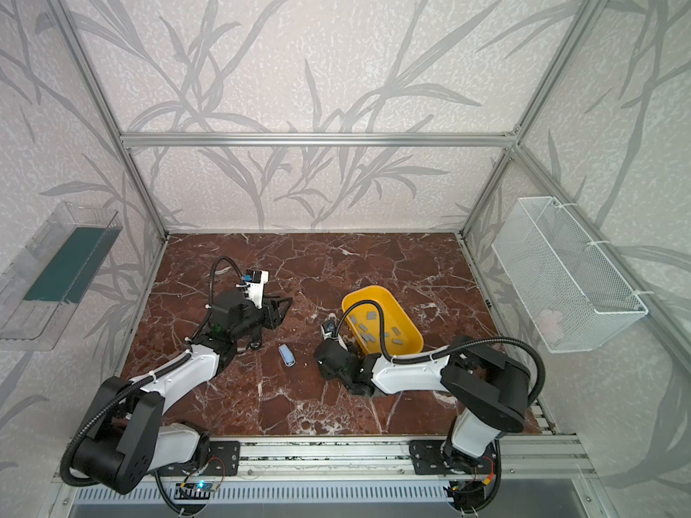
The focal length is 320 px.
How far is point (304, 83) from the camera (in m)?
0.865
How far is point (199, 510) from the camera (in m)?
0.692
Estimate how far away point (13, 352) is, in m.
0.635
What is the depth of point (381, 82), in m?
0.865
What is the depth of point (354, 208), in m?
1.211
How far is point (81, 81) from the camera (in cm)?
81.3
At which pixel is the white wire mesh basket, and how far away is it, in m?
(583, 309), 0.621 m
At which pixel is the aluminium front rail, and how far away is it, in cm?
(521, 457), 77.3 cm
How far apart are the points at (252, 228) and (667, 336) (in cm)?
113.1
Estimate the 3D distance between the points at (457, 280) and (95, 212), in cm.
115.1
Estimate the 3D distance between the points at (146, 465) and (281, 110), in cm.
87.6
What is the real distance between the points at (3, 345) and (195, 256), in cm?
64.6
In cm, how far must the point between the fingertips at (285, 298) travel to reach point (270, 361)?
20.5
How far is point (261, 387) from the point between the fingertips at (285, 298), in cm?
25.5
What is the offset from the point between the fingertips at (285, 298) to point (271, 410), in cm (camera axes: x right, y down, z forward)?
-3.5, 29.0, -2.1
